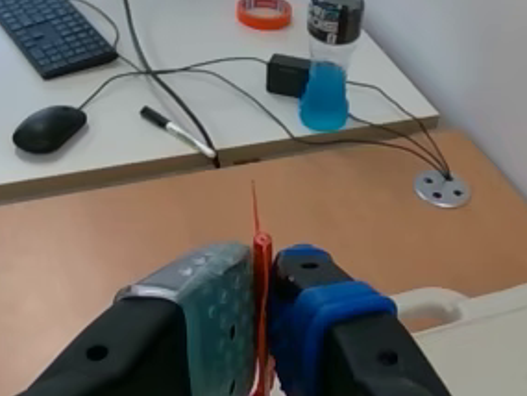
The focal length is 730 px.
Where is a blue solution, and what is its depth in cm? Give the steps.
Pixel: (326, 100)
Edge pixels: (324, 63), (324, 130)
Size in pixels = 130 - 63 = 67 px
Physical size ≈ 9.1 cm
Distance = focal length * physical size / size in pixels = 730 * 9.1 / 67 = 99.1 cm
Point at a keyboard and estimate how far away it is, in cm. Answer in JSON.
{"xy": [37, 17], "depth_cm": 110.9}
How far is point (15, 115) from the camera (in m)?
0.95
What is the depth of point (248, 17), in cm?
118.4
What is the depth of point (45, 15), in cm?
111.5
